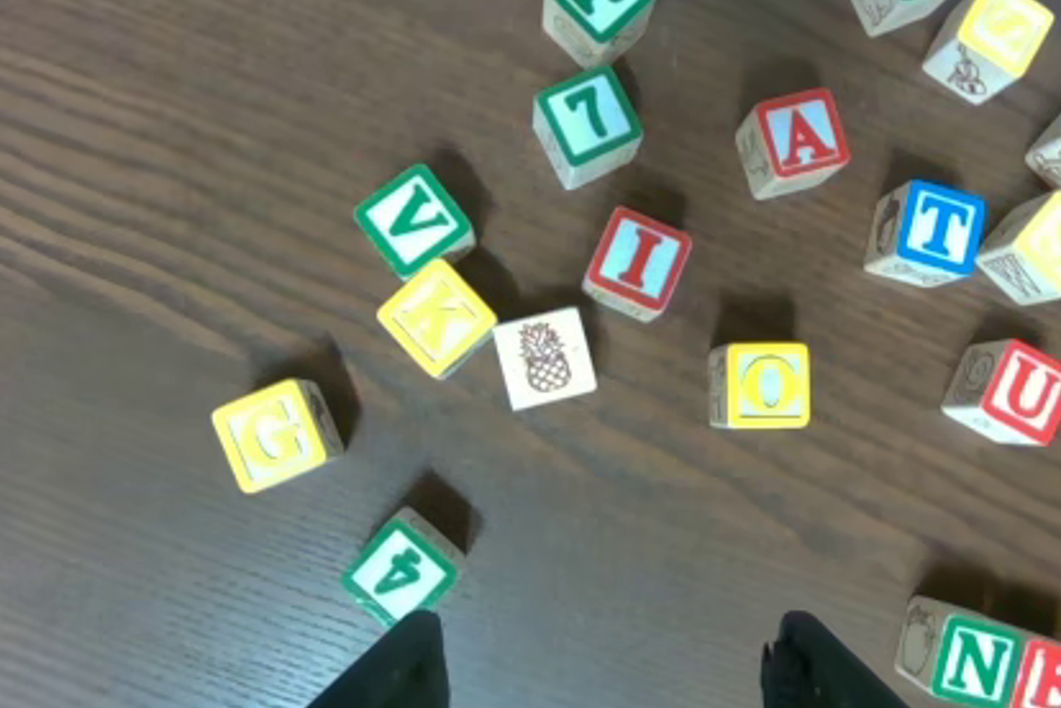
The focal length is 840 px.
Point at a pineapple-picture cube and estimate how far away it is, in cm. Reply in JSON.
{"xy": [547, 362], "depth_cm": 28.6}
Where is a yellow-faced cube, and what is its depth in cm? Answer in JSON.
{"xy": [436, 316], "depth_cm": 28.4}
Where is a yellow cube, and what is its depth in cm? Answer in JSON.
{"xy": [1046, 247], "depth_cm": 30.7}
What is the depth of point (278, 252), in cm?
30.9
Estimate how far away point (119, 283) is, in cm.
30.3
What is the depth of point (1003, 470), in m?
0.331
